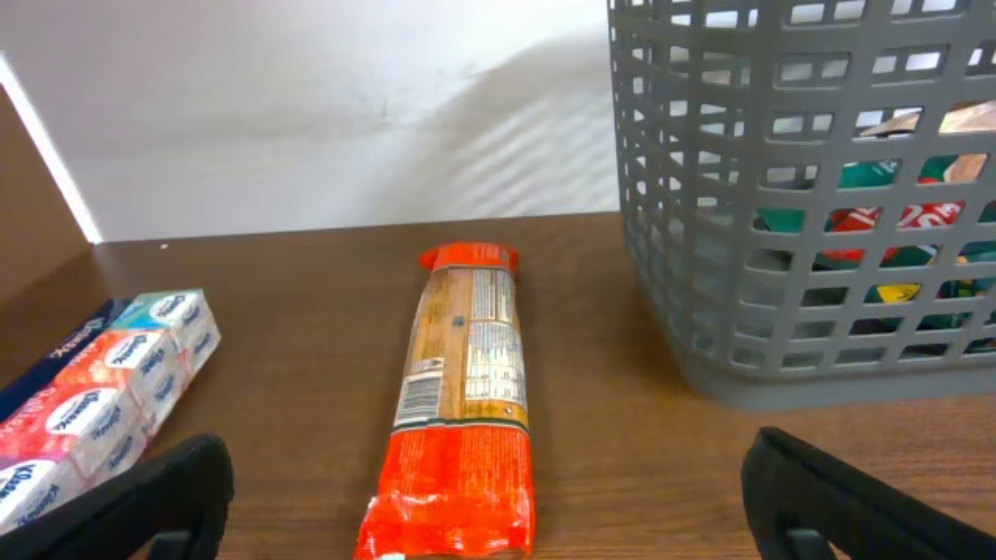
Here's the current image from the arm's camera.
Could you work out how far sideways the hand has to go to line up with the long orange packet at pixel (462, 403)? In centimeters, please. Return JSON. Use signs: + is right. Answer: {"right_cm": -2.2}
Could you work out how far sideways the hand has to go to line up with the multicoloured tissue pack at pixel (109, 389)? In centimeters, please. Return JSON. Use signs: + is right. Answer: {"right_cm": -23.2}
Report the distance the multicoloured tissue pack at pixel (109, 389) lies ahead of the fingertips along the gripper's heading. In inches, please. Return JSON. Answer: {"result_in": 6.6}
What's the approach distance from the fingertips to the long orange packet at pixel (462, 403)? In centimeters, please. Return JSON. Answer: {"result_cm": 16.7}
